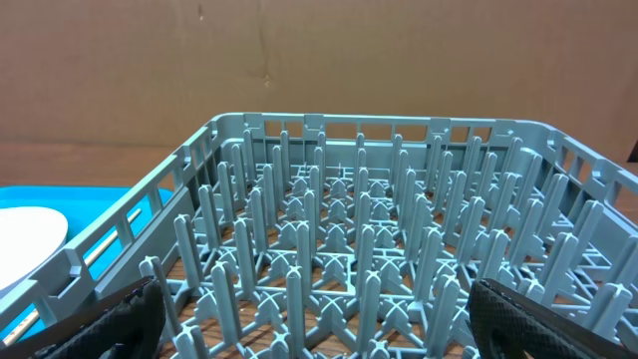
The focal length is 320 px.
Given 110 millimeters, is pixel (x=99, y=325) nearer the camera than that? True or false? true
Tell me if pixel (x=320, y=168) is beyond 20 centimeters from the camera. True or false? true
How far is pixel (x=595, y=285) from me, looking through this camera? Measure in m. 0.314 meters from the camera.
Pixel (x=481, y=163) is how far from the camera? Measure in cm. Somewhere near 48.1 centimeters.
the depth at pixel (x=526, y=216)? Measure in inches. Pixel (x=526, y=216) sits about 11.9 inches away.
